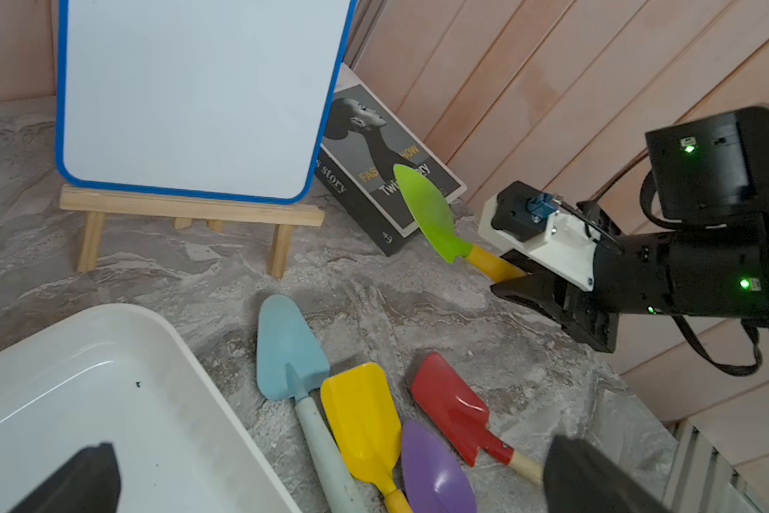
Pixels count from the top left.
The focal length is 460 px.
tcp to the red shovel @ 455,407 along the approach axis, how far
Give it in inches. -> 10.5 inches.
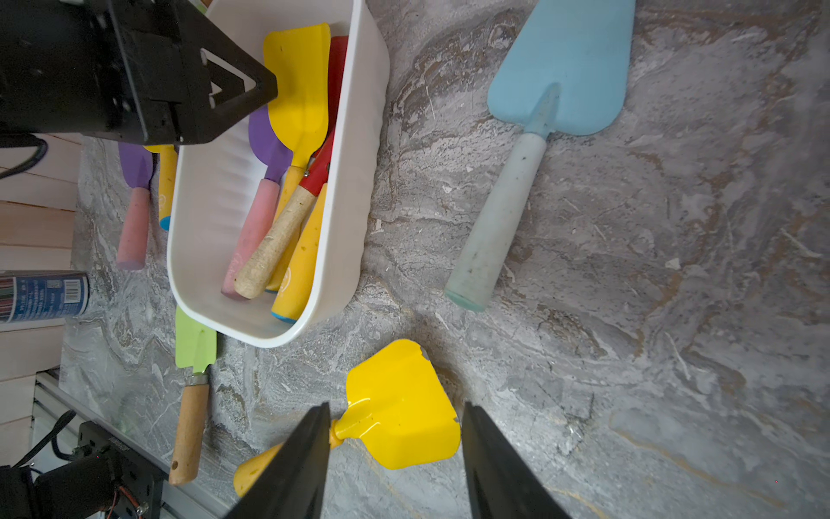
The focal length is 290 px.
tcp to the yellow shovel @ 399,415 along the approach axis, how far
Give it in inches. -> 3.0 inches.
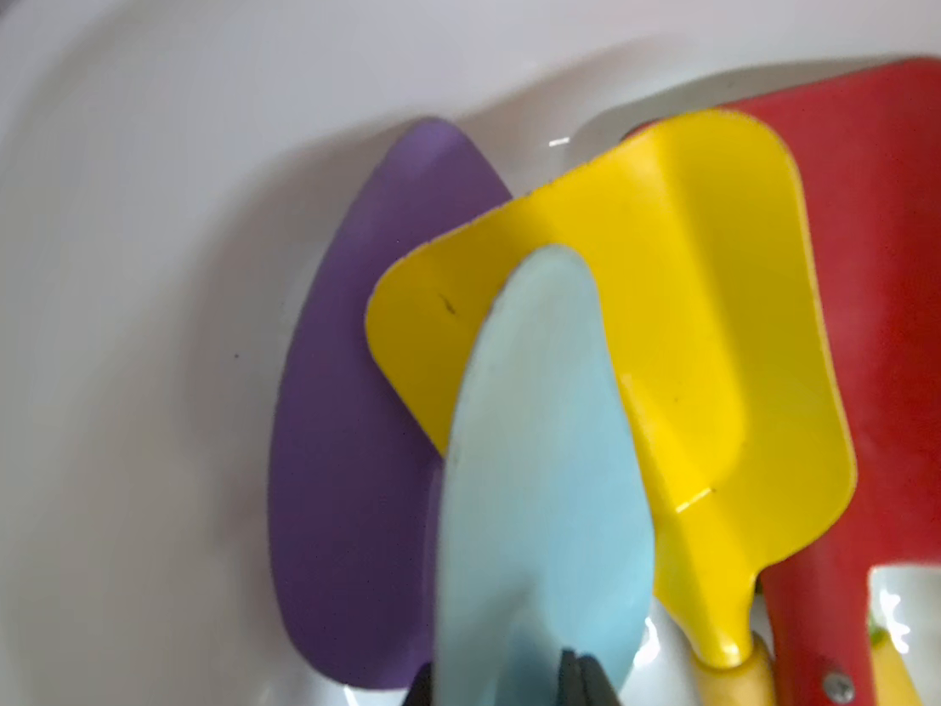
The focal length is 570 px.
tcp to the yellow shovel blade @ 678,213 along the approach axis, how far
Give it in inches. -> 1.4 inches.
